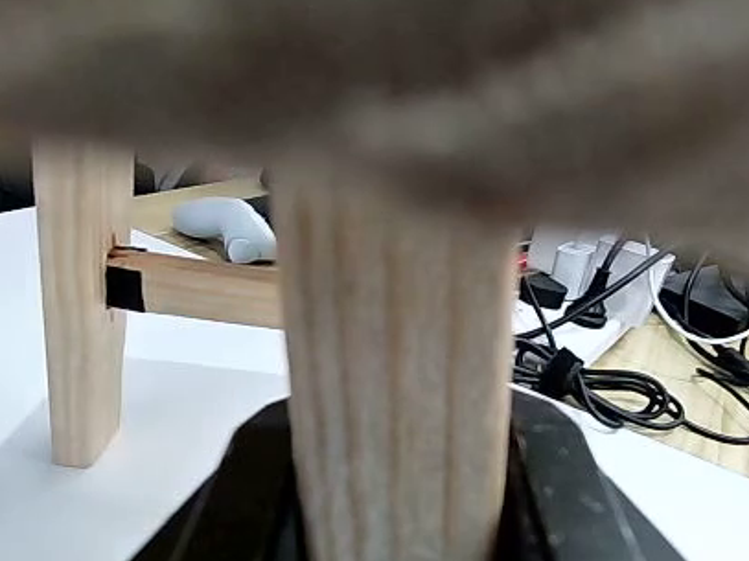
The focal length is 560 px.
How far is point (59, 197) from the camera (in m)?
0.205
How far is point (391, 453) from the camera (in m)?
0.062
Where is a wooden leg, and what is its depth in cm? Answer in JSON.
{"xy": [394, 293], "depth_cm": 6.0}
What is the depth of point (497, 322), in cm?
6.0
